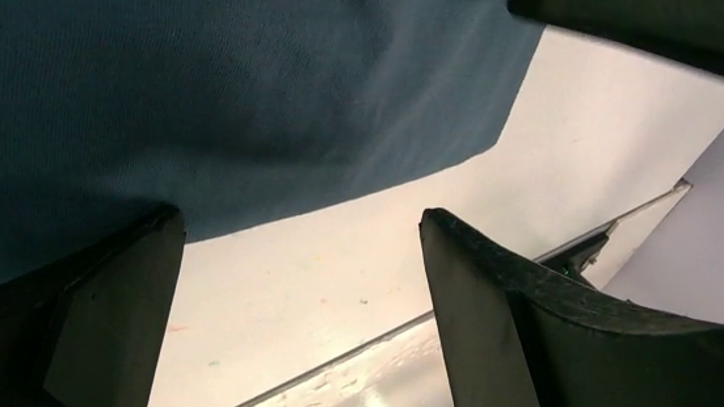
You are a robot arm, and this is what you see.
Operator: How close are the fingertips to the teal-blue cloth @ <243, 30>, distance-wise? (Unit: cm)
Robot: About 5.8 cm
